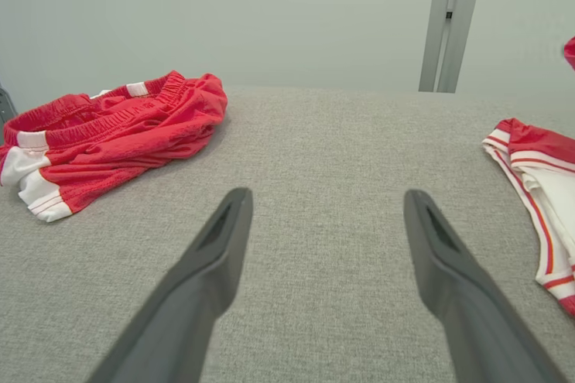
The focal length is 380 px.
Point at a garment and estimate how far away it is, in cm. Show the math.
Pixel: (84, 143)
Edge pixels: (0, 183), (222, 89)
Size in pixels = sqrt((222 - 0)^2 + (183 - 89)^2) = 241 px
Real size ≈ 20.6 cm
Distance from the camera = focal length * real size / size in pixels = 380 * 20.6 / 241 = 32.5 cm
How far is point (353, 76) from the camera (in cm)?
81.8
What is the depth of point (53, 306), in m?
0.225
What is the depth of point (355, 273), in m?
0.240
